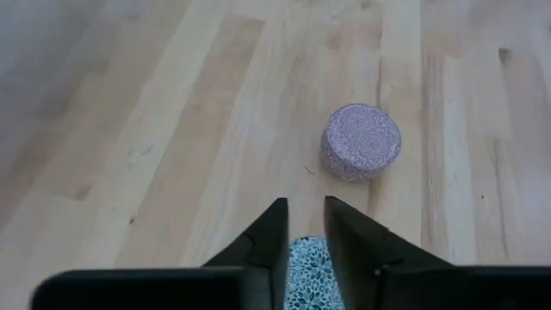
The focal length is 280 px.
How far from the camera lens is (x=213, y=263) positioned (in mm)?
61

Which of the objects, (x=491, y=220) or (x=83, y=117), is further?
(x=83, y=117)

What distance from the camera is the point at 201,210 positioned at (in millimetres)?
231

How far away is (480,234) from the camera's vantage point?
235 millimetres

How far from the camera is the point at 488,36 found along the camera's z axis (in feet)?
1.119

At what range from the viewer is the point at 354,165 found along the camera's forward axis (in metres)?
0.217

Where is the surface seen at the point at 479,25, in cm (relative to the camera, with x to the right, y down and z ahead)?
(25.7, -16.8, 35.0)

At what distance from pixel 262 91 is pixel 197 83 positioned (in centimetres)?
6.7

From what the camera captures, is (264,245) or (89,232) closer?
(264,245)

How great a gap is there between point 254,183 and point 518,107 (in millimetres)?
295

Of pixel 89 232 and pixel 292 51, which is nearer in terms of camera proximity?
pixel 89 232

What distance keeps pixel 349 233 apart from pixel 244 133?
0.201 m

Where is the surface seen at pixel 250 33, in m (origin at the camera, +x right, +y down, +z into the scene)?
(-0.032, -0.144, 0.321)

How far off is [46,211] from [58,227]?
19mm

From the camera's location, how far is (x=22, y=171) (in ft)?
0.776

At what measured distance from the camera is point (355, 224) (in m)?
0.079

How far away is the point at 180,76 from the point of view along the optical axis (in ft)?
0.950
